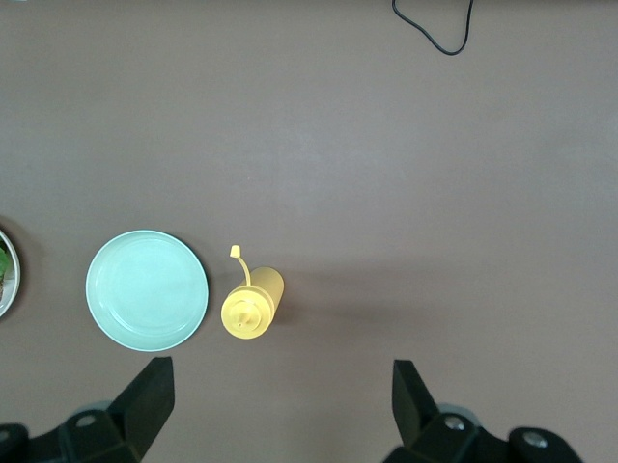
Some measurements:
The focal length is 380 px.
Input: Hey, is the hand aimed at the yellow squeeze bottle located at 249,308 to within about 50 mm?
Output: no
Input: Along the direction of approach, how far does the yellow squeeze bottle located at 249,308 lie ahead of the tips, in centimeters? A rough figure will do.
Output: approx. 28 cm
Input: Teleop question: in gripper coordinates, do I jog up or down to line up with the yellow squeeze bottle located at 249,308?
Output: down
